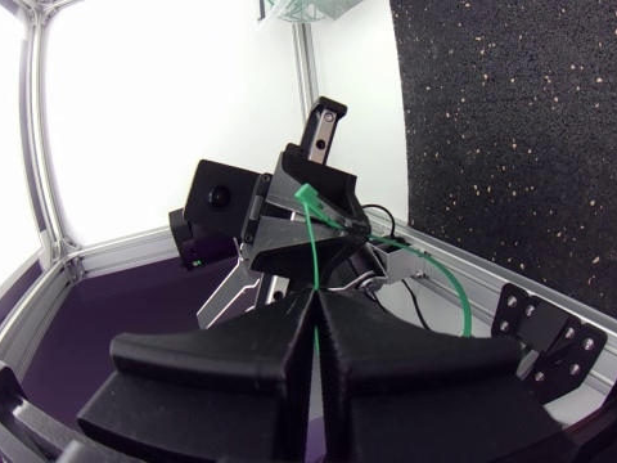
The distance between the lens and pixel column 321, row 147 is 184 mm.
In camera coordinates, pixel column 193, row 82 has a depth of 623 mm.
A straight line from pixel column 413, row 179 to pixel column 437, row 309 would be 240 mm long.
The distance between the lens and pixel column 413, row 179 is 454 mm.
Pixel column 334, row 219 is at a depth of 105 mm.
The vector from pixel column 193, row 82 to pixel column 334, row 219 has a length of 700 mm.
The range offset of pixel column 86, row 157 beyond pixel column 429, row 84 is 208 mm.
